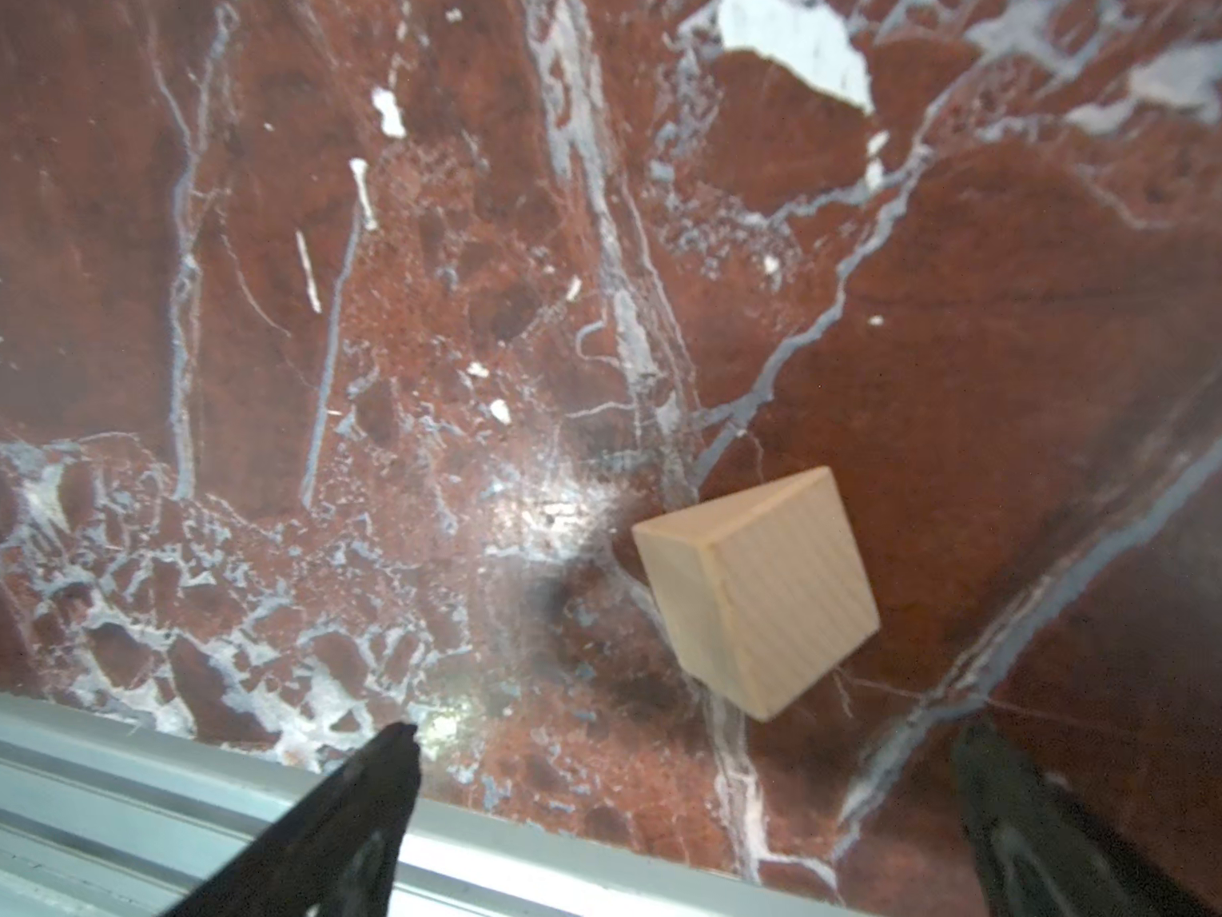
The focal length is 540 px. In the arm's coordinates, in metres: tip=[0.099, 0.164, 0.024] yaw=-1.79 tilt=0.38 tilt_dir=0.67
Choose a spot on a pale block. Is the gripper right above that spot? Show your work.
Pale block: at (757, 575)
Going straight down, the gripper lands at: (699, 687)
Offset right in the image ≈ 0.012 m
Offset up in the image ≈ 0.031 m
Image right, in the arm's axes = (cos(yaw), sin(yaw)) = (cos(-1.79), sin(-1.79)) = (-0.217, -0.976)
Image up, in the arm's axes = (-sin(yaw), cos(yaw)) = (0.976, -0.217)
Move = offset right × image right + offset up × image up = 0.012 × (-0.217, -0.976) + 0.031 × (0.976, -0.217) = (0.028, -0.018) m
Goal = tip + move = (0.099, 0.164) + (0.028, -0.018) = (0.127, 0.146) m
Length of the move = √(0.028² + (-0.018)²) = 0.033 m
Lined up (within 0.02 m)? 0.033 ≥ 0.02, so no
